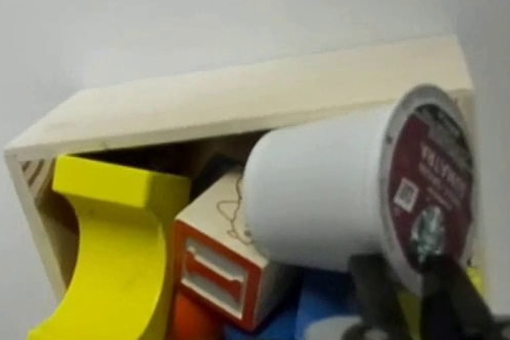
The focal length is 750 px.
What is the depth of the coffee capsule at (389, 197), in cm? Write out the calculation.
Physical span ≈ 5.6 cm
Opposite edges: (253, 240), (473, 171)
Span in pixels = √((473 - 253)² + (240 - 171)²) = 231 px
Distance = focal length × physical span / span in pixels = 750 × 5.6 / 231 = 18.2 cm
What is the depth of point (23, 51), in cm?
26.0
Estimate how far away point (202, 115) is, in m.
0.197
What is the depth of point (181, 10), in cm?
24.6
